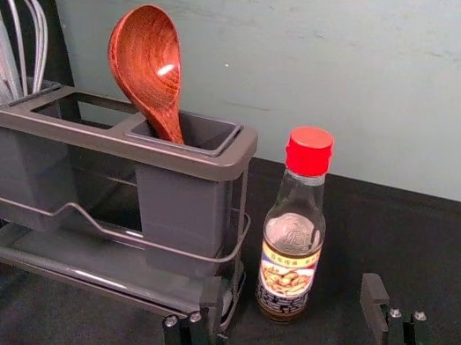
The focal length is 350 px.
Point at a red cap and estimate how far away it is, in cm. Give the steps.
Pixel: (308, 149)
Opposite edges: (286, 147), (331, 155)
Size in the image = √((331 − 286)² + (155 − 147)²) = 46 px
True size ≈ 2.9 cm
Depth = focal length × true size / size in the image = 350 × 2.9 / 46 = 22.1 cm
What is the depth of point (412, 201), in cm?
47.2
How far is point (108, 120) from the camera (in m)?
0.932
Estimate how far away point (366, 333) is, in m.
0.295
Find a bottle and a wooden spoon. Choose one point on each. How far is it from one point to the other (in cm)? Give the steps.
Bottle: at (295, 223), depth ≈ 24.3 cm
Wooden spoon: at (144, 55), depth ≈ 23.1 cm
Gap in the image plane ≈ 15.4 cm
Depth gap = 24.3 − 23.1 = 1.2 cm
Total distance = √(gap in the image plane² + depth gap²) = √(15.4² + 1.2²) = 15.4 cm
